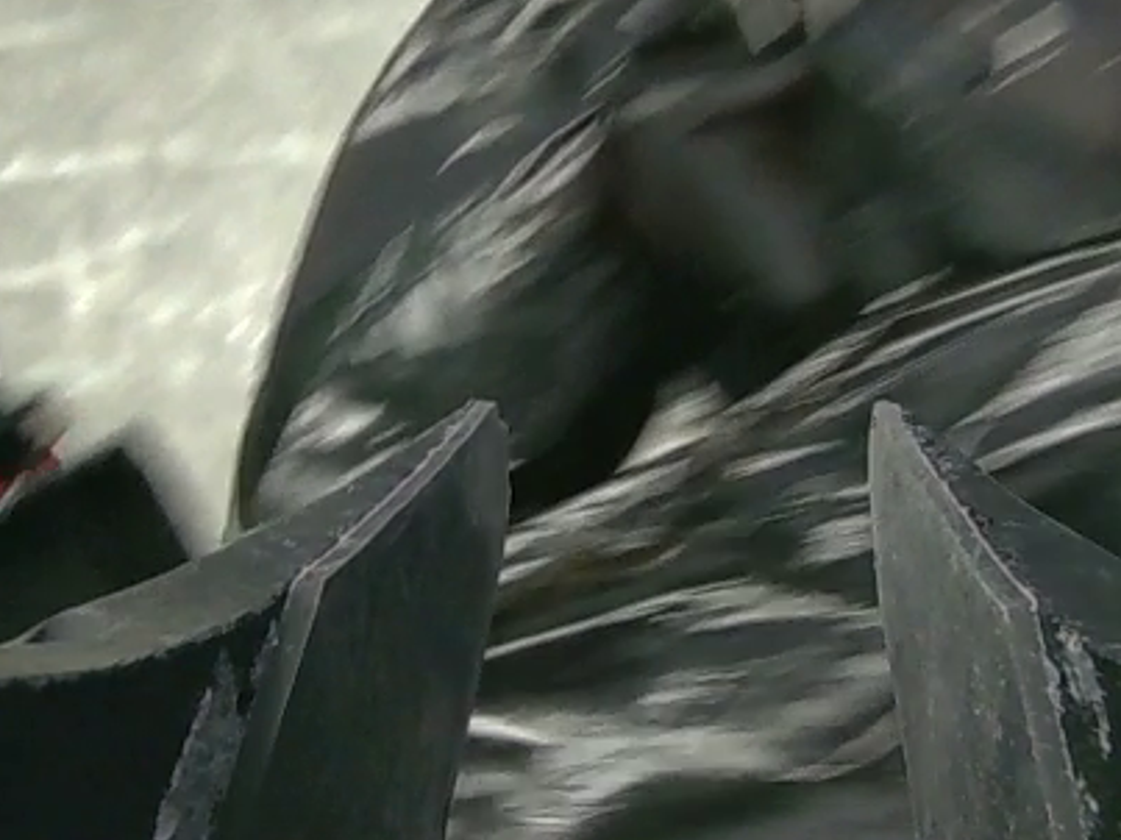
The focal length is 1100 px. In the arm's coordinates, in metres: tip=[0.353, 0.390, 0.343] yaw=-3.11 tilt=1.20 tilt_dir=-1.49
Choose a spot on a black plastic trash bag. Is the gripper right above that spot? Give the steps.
Black plastic trash bag: at (972, 109)
Spot straight below the gripper: (803, 573)
Offset right in the image: about 0.045 m
Offset up in the image: about 0.063 m
Image right, in the arm's axes = (cos(yaw), sin(yaw)) = (cos(-3.11), sin(-3.11)) = (-1.000, -0.032)
Image up, in the arm's axes = (-sin(yaw), cos(yaw)) = (0.032, -1.000)
Move = offset right * image right + offset up * image up = 0.045 * (-1.000, -0.032) + 0.063 * (0.032, -1.000) = (-0.043, -0.064) m
Target = tip + move = (0.353, 0.390) + (-0.043, -0.064) = (0.310, 0.326) m
Length of the move = sqrt((-0.043)^2 + (-0.064)^2) = 0.077 m
Lined up (within 0.02 m)? 0.077 >= 0.02, so no
